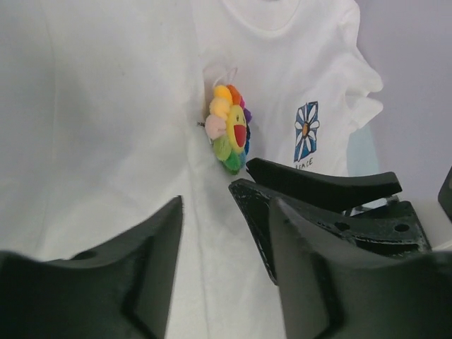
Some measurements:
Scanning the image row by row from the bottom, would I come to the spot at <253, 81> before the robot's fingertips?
No.
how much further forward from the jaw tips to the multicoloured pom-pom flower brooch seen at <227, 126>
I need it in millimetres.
Approx. 76 mm.
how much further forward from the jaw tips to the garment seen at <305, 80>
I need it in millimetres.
Approx. 222 mm.
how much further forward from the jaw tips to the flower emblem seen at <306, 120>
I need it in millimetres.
Approx. 200 mm.
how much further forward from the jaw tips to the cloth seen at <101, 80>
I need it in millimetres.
Approx. 53 mm.
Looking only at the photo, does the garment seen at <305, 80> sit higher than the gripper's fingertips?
Yes.
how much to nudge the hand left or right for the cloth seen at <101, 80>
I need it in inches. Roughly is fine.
Left 3 in.
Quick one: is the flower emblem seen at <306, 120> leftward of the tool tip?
No.
